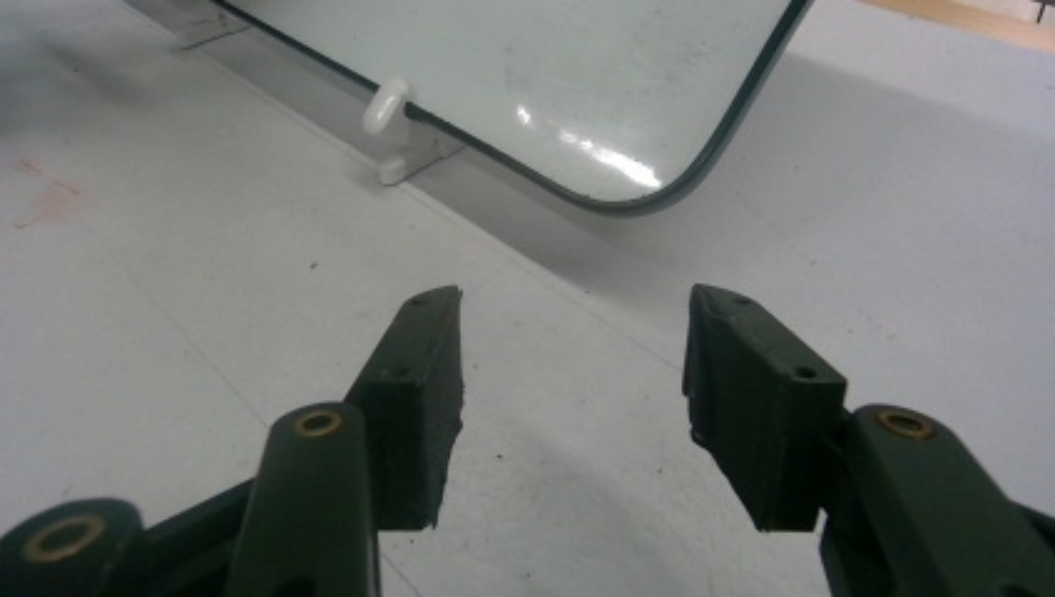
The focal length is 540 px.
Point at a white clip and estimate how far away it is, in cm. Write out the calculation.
Position in the image: (426, 145)
Opposite edges: (381, 88), (422, 167)
Size in the image = √((422 - 381)² + (167 - 88)²) = 89 px
Physical size ≈ 3.4 cm
Distance from the camera = focal length · physical size / size in the image = 540 · 3.4 / 89 = 20.6 cm
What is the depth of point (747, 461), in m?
0.08
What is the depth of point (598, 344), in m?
0.17
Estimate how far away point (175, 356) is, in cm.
16.7
